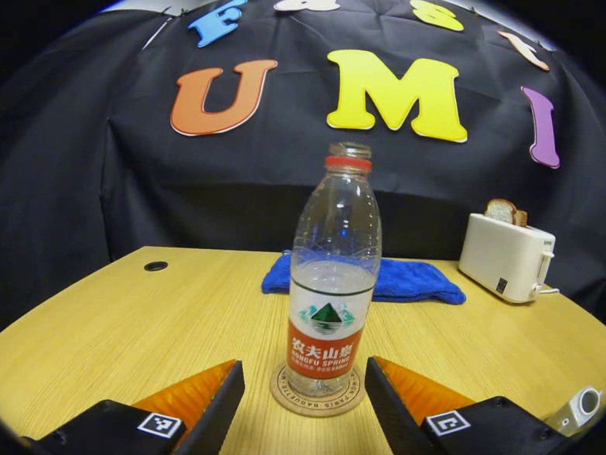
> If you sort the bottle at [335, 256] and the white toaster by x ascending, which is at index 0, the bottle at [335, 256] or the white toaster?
the bottle
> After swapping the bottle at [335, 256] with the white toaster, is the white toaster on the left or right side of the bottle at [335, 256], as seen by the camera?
left
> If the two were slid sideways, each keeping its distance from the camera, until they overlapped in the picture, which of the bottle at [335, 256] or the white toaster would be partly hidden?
the white toaster
